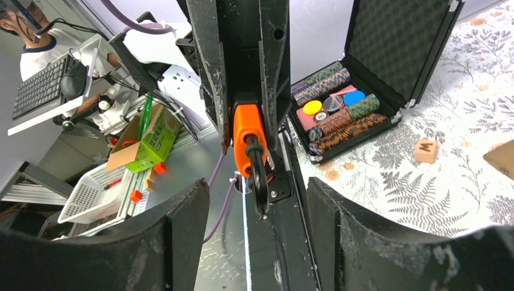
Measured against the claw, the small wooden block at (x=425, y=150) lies right.
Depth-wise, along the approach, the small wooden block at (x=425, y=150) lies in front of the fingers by 0.210 m.
